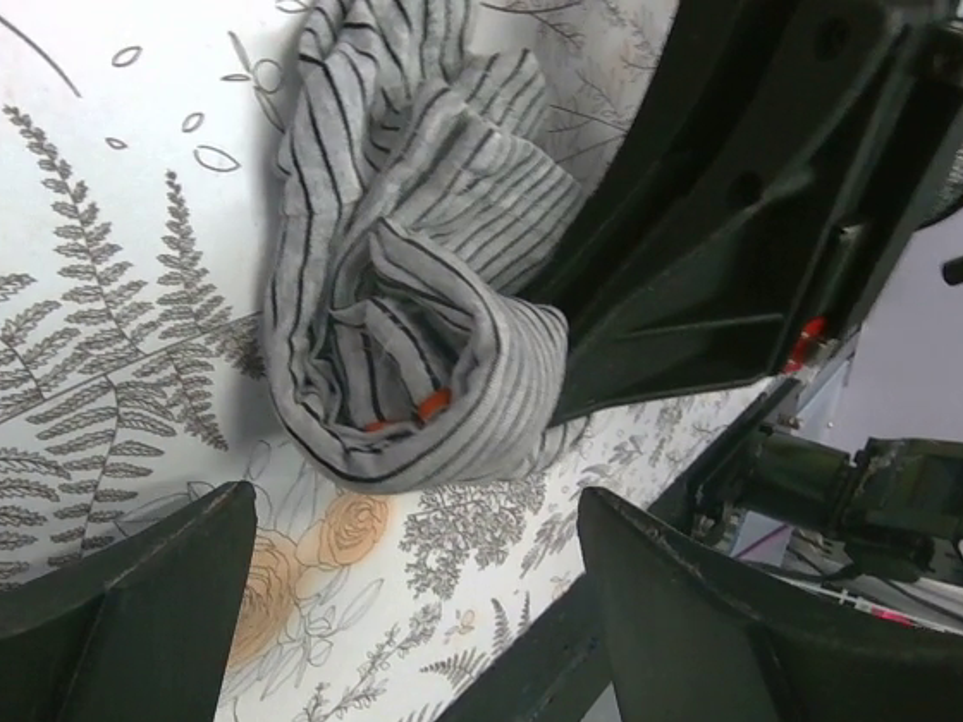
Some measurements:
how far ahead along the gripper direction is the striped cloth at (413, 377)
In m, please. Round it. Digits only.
0.01
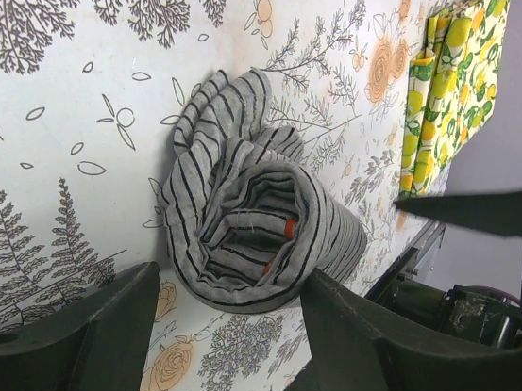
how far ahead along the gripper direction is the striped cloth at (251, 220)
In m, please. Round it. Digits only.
0.01
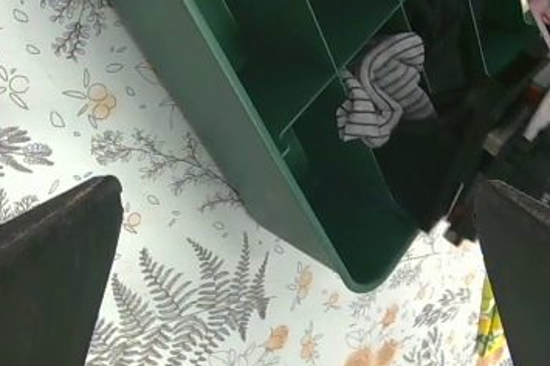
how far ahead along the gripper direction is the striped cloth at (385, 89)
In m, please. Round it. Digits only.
0.14
